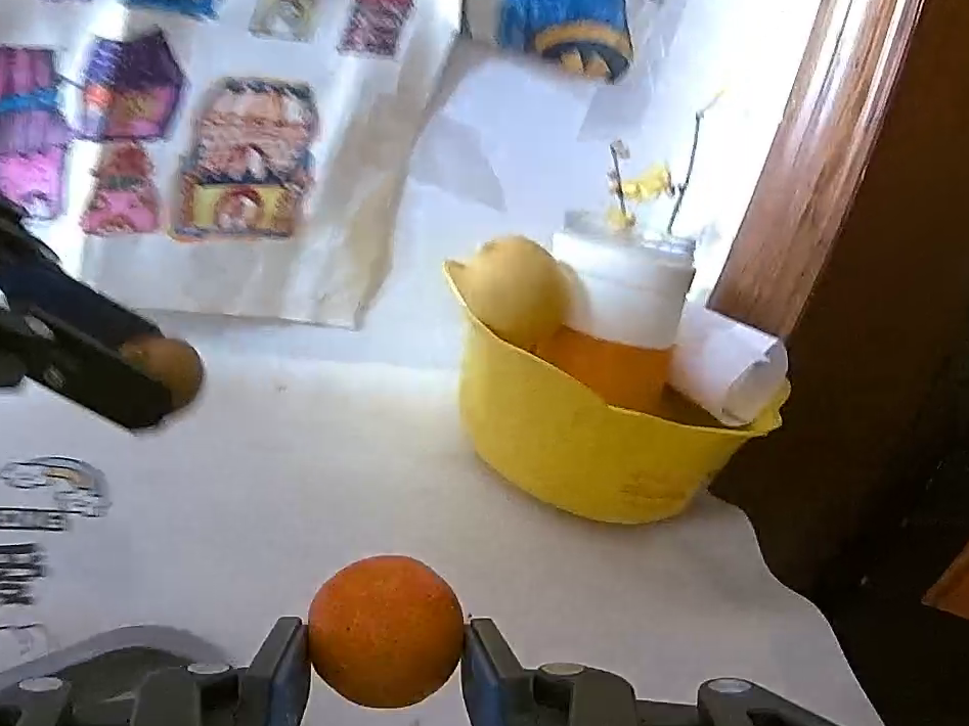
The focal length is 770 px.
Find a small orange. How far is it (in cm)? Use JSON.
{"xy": [385, 624], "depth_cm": 14.0}
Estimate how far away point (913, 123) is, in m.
0.363
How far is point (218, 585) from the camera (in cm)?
32.9
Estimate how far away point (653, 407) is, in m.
0.422
